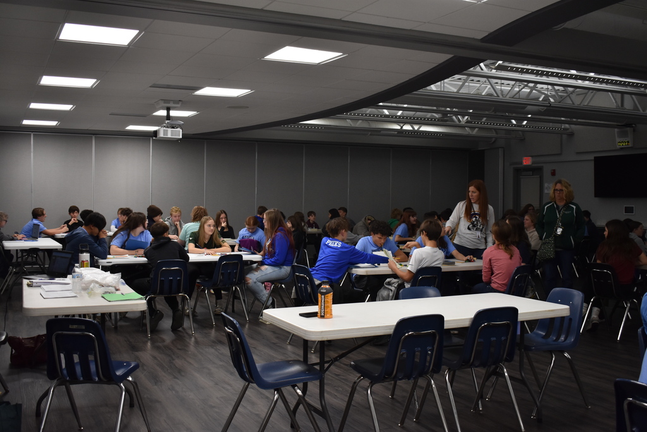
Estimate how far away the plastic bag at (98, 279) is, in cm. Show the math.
Edges: (74, 269), (118, 286)
Actual size ≈ 37.5 cm
Size in the image = √((118 − 74)² + (286 − 269)²) = 47 px
Focal length ≈ 660 px
Depth = focal length × actual size ÷ size in the image = 660 × 37.5 ÷ 47 = 526.6 cm
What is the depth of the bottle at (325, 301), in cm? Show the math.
Edges: (325, 280), (325, 318)
Actual size ≈ 22.5 cm
Size in the image = 318 − 280 = 38 px
Depth = focal length × actual size ÷ size in the image = 660 × 22.5 ÷ 38 = 390.8 cm
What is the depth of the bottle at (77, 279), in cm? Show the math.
Edges: (76, 265), (76, 294)
Actual size ≈ 20.7 cm
Size in the image = 294 − 265 = 29 px
Depth = focal length × actual size ÷ size in the image = 660 × 20.7 ÷ 29 = 471.1 cm
